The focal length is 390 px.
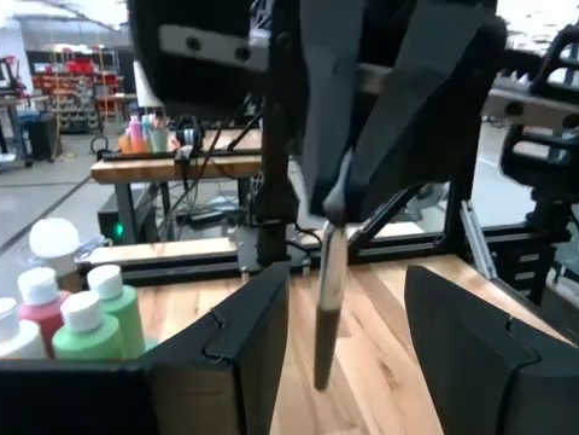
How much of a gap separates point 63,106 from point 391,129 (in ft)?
20.622

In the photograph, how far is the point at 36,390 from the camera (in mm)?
36

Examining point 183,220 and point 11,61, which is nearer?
point 183,220

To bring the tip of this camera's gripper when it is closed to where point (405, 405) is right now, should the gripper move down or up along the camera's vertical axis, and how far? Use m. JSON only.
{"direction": "down", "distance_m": 0.184}

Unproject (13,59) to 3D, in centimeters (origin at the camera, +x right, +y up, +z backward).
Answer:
(-341.1, 195.3, -504.0)

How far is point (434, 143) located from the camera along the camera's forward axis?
0.132 meters

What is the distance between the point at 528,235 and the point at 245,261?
0.580 metres

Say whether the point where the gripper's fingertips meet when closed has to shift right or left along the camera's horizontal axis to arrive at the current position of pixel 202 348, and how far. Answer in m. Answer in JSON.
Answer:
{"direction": "left", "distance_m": 0.031}

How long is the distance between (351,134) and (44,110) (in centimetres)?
621.5

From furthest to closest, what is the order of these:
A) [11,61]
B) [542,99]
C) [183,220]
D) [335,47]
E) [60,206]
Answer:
[11,61], [60,206], [183,220], [542,99], [335,47]

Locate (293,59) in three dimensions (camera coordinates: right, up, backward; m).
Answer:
(0.002, 0.054, -0.134)

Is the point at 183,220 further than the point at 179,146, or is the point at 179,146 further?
the point at 183,220

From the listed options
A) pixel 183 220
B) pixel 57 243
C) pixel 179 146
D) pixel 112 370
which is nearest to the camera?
pixel 112 370

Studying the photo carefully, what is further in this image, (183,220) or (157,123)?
(183,220)

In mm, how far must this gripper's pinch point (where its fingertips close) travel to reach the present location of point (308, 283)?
569

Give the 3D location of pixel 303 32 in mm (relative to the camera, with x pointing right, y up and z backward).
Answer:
(4, 56, -118)

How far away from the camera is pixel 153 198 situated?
91.06 inches

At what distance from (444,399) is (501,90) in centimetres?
11.2

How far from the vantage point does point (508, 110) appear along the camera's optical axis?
136 mm

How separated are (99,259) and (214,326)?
750 mm

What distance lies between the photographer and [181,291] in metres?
0.655

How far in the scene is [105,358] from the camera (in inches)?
12.84

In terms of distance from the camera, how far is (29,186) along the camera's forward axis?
4.325 metres

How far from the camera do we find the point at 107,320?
0.341m

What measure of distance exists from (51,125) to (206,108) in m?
5.916

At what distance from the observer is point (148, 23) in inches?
5.85

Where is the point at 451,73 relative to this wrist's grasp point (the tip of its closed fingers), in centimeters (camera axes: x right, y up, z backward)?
(3.0, 6.2, -0.2)
